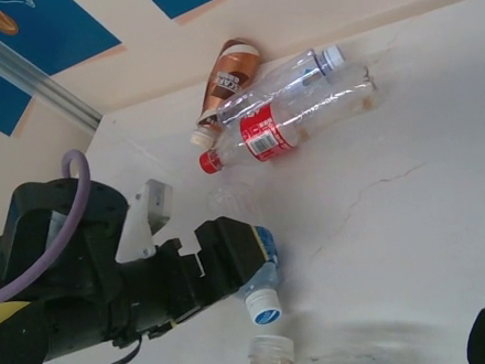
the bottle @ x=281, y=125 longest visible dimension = 237 millimeters
